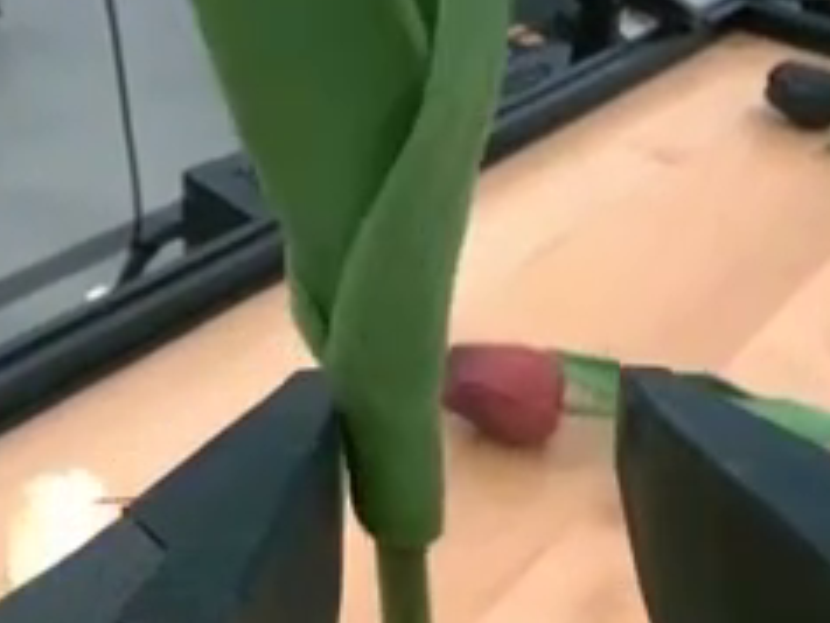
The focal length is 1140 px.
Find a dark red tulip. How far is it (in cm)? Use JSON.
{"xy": [502, 376], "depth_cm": 37.9}
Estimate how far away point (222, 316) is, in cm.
43.8
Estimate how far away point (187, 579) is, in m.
0.067
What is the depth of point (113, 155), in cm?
247.1
